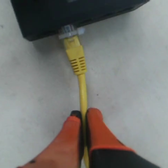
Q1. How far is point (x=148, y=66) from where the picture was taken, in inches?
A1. 6.0 in

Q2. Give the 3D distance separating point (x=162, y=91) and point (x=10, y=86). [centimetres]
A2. 13.2 cm

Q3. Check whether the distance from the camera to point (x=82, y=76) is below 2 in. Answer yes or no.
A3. no

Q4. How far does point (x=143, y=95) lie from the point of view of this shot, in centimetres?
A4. 15.7 cm

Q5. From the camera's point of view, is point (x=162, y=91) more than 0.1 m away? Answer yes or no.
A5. yes

